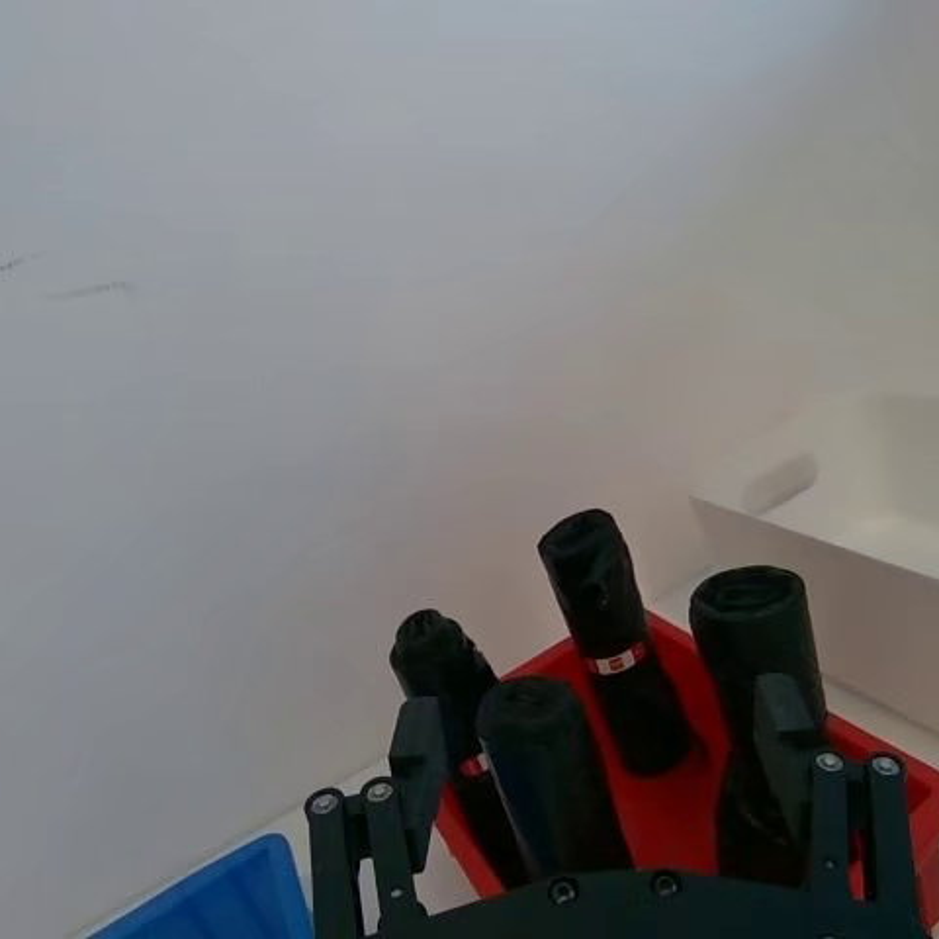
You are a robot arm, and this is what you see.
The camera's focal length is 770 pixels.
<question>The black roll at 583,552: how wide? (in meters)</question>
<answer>Best guess: 0.038 m.</answer>
